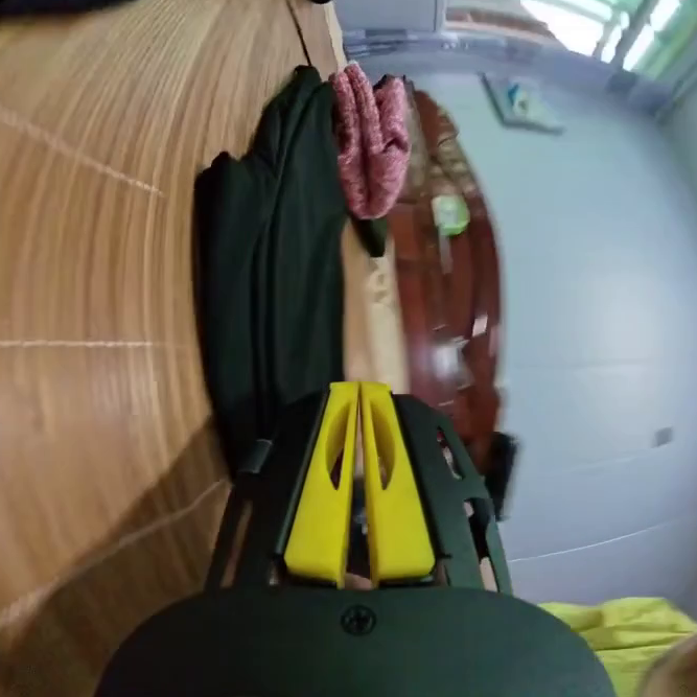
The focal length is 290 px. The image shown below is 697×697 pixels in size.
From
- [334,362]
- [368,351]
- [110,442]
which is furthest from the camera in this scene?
[368,351]

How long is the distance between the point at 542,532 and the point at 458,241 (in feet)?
7.011

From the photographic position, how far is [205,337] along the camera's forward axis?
0.631 ft

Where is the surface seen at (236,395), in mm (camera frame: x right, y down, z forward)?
(-83, 33, 209)

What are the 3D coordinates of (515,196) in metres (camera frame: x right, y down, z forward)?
(1.187, -1.138, 1.814)

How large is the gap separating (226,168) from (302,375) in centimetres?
23.0

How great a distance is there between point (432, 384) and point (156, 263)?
58.06 inches

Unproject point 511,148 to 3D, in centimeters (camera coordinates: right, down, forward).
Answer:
(125.8, -163.5, 186.6)

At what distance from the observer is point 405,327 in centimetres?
150.8

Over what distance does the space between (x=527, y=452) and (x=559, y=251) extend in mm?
1428

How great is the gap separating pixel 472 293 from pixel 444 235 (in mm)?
388

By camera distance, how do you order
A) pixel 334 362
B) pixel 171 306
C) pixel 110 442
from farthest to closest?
pixel 334 362, pixel 171 306, pixel 110 442

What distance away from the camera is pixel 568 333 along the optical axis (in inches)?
66.22

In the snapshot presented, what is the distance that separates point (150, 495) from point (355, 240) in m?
1.182

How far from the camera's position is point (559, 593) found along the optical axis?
1474mm

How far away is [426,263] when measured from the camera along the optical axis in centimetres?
158.8

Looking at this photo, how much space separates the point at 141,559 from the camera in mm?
99

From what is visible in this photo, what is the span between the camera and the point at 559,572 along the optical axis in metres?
1.516

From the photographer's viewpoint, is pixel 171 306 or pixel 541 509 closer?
pixel 171 306

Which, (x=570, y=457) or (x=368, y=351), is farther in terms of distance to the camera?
(x=570, y=457)

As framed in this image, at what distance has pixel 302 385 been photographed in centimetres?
33.8

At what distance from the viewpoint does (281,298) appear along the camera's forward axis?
0.304 metres

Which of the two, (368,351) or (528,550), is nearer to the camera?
(368,351)
